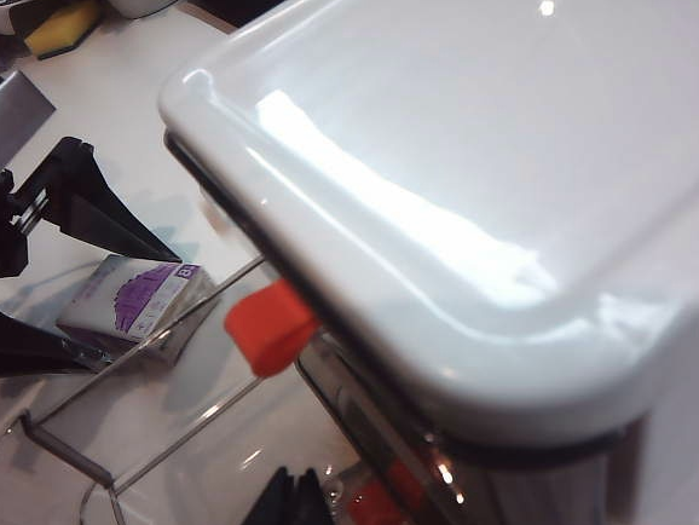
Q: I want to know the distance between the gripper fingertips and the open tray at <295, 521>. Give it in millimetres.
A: 7 millimetres.
